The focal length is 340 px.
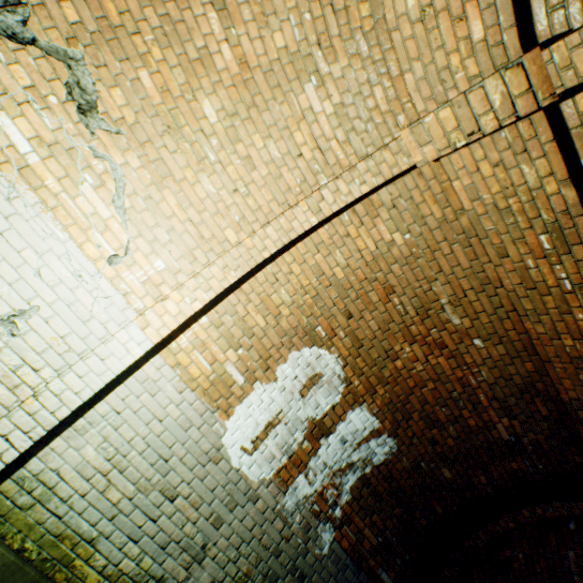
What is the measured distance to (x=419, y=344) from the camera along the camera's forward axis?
4059 millimetres

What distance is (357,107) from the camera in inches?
121

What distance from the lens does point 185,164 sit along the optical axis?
331 centimetres

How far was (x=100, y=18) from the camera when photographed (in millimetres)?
2744

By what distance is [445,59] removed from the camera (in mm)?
2418

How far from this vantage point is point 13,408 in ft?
8.80

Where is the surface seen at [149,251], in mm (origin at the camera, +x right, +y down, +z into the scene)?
(-1314, -381, 3271)

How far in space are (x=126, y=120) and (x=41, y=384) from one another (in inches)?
90.3

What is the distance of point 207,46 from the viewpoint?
117 inches

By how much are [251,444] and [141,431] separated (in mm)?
1097

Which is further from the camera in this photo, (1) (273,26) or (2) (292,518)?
(2) (292,518)

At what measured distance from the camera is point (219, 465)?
348 cm

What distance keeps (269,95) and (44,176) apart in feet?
6.60

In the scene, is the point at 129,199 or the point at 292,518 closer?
the point at 129,199

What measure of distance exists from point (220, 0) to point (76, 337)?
3.04 m

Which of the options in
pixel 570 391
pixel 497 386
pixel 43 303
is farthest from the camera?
pixel 497 386

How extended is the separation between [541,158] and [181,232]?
3.11 m

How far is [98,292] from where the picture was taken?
10.0 ft

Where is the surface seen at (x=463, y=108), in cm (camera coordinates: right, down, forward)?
(127, -135, 242)

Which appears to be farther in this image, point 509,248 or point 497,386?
point 497,386

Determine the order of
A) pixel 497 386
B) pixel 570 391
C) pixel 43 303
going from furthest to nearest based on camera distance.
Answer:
pixel 497 386 → pixel 570 391 → pixel 43 303

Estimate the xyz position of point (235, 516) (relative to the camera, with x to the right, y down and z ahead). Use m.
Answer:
(-0.54, 2.22, 3.52)

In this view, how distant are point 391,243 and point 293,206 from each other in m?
1.13
